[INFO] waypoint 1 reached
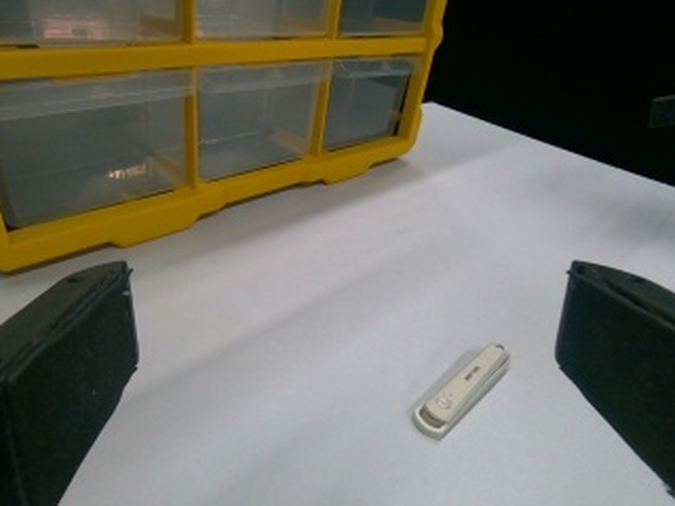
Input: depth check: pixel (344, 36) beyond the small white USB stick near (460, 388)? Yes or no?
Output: yes
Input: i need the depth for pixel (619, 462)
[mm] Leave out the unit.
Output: 221
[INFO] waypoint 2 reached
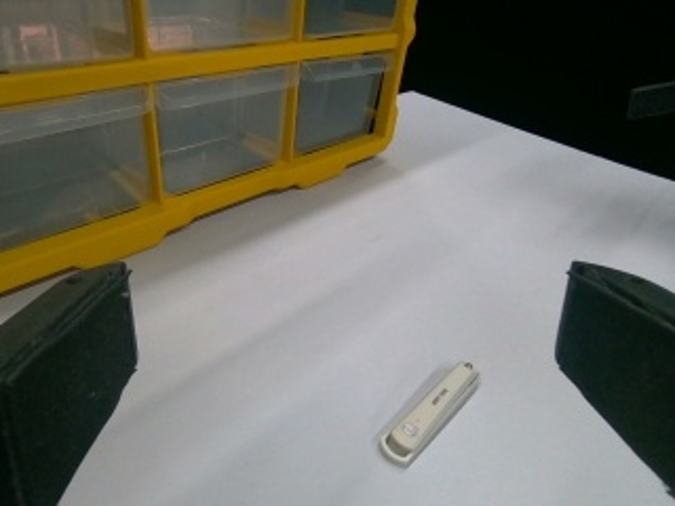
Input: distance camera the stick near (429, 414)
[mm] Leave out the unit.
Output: 223
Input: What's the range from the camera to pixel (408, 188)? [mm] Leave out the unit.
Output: 434
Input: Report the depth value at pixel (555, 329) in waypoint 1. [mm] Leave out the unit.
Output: 294
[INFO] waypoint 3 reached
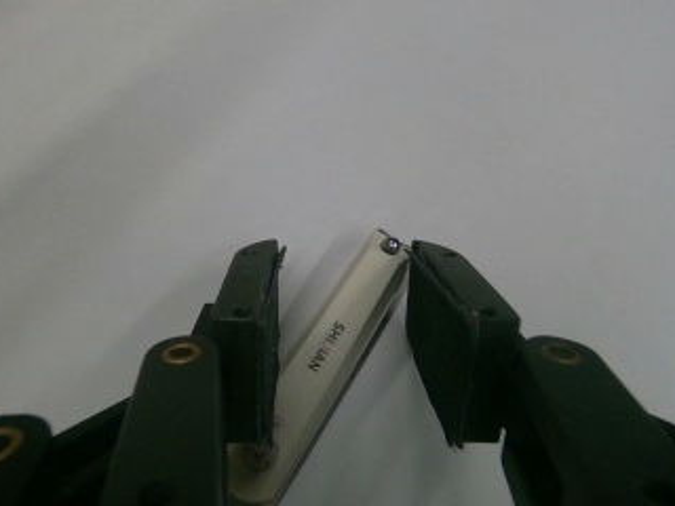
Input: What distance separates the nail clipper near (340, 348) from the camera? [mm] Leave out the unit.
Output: 99
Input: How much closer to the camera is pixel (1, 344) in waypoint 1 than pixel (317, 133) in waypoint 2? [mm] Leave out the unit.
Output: 345
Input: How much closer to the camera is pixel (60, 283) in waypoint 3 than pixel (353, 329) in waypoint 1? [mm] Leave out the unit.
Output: 155
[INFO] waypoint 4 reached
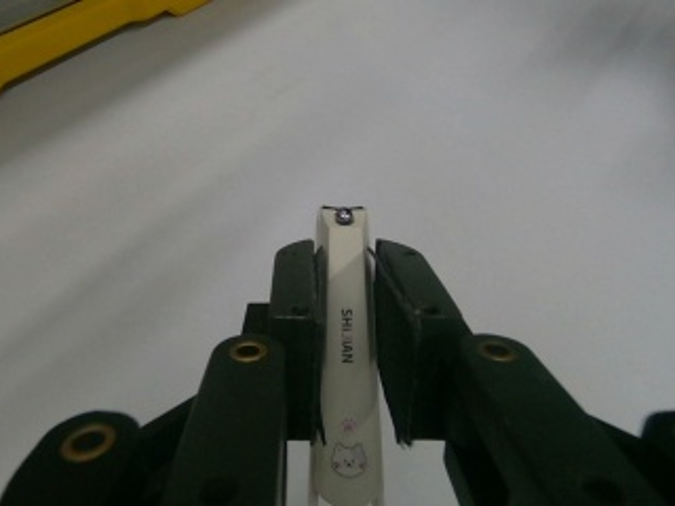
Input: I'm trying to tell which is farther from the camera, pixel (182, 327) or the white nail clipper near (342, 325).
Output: pixel (182, 327)
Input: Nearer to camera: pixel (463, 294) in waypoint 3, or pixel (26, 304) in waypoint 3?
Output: pixel (463, 294) in waypoint 3
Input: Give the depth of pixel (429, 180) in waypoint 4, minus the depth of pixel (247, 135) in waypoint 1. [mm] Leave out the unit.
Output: -98
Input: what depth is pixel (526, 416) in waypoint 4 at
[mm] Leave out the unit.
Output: 59
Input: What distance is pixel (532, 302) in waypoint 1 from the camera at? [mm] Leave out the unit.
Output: 316
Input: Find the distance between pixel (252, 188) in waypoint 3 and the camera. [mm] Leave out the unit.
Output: 127
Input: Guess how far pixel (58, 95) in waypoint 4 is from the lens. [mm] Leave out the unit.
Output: 224
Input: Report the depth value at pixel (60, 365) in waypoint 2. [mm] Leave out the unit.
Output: 63
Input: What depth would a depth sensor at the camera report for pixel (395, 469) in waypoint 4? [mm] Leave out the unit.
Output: 163
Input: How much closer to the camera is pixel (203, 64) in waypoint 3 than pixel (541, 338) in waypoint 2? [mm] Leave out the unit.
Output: 148
